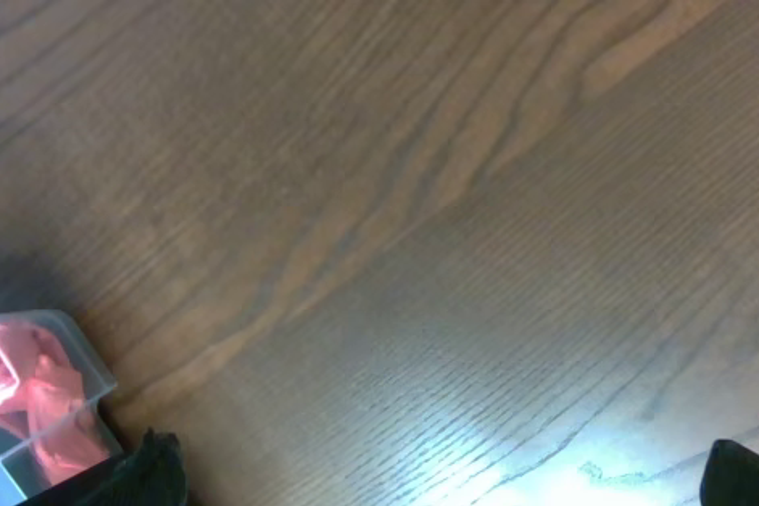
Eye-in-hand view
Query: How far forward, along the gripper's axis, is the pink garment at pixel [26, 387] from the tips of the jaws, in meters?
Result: 0.165 m
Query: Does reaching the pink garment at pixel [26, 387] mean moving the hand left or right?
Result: left
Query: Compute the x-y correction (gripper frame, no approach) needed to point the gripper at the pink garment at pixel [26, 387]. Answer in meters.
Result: 0.232 m to the left and 0.098 m down
